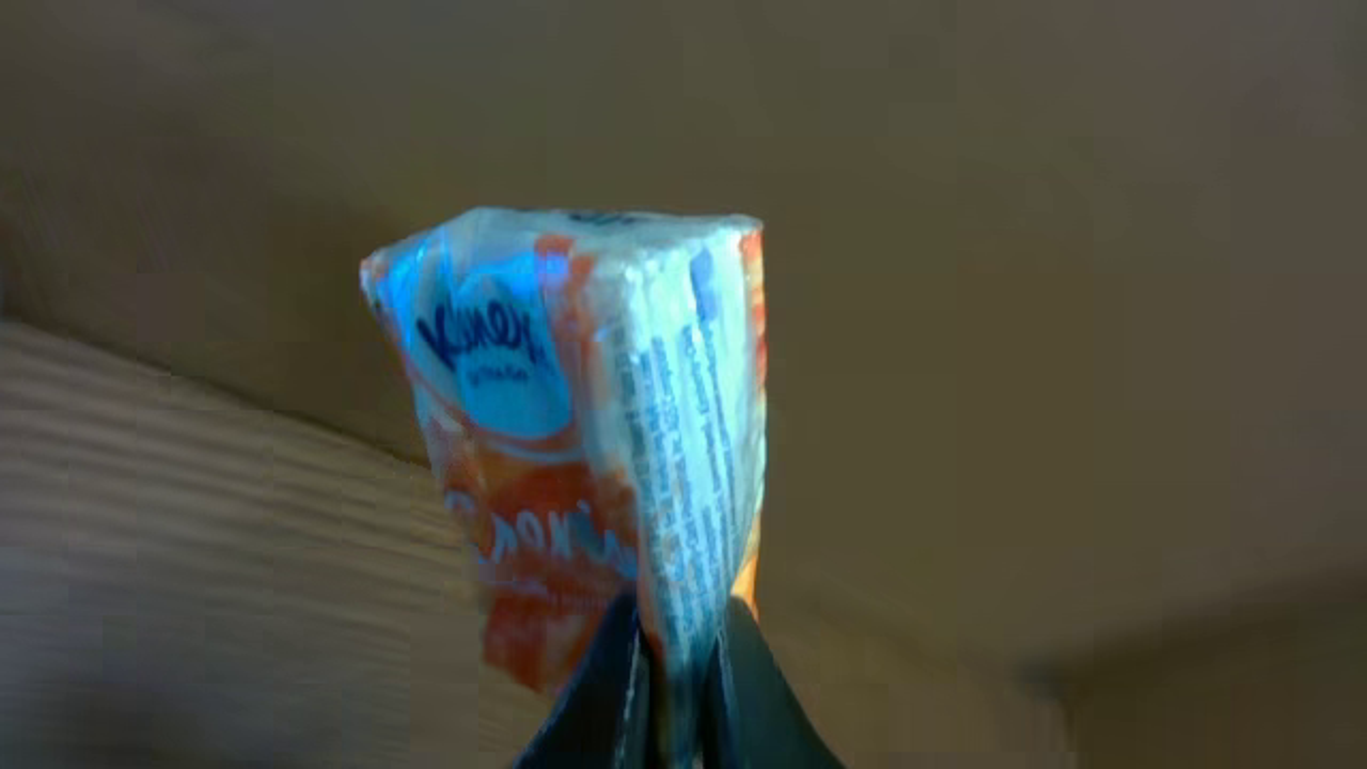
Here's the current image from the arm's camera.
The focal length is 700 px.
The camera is 23 centimetres above the table.
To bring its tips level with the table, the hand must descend 16 centimetres.
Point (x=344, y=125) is 11 centimetres above the table.
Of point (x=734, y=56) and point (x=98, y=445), point (x=734, y=56) is higher.
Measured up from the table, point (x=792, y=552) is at 3 centimetres.
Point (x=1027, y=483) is 14 centimetres above the table.
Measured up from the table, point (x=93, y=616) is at 0 centimetres.
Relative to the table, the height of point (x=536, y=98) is 15 centimetres.
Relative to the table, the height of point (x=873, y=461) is 11 centimetres.
